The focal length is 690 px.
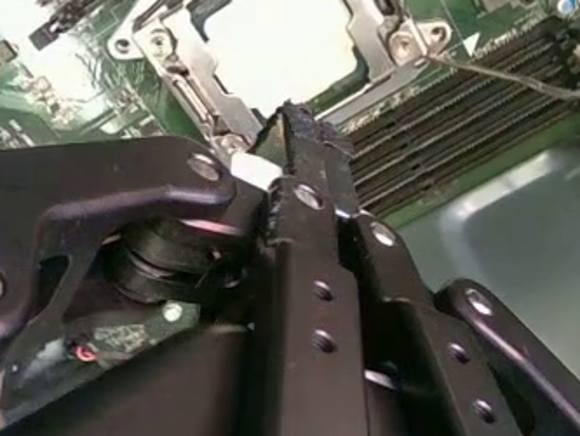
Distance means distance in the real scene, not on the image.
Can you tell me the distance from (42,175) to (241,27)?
5.95 inches

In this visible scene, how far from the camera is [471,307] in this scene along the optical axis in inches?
4.70

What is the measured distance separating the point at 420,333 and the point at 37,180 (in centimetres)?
5.5

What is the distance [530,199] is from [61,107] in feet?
0.57

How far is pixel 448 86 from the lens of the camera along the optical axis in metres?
0.25

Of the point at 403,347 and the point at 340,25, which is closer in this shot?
the point at 403,347

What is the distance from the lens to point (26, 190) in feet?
0.27

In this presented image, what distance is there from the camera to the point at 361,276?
4.59 inches

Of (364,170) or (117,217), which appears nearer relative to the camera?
(117,217)

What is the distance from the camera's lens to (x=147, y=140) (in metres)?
0.11

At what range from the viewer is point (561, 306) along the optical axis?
212 mm

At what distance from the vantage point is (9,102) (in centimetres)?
24.1

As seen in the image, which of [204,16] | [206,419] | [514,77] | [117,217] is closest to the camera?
[206,419]

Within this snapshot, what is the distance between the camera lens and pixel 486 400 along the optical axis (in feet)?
0.29

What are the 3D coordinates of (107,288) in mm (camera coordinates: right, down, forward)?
(-28, 11, 106)

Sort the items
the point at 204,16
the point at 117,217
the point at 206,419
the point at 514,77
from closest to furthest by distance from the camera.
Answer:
the point at 206,419 < the point at 117,217 < the point at 204,16 < the point at 514,77

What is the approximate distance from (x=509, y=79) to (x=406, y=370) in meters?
0.18

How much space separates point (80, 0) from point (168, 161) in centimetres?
14.1

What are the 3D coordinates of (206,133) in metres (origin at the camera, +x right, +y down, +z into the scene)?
(-0.030, -0.030, 0.247)

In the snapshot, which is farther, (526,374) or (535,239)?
(535,239)

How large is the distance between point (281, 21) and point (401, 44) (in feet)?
0.14

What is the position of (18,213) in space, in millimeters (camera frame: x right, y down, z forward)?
(-32, -1, 79)

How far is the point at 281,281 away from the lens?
0.297 feet
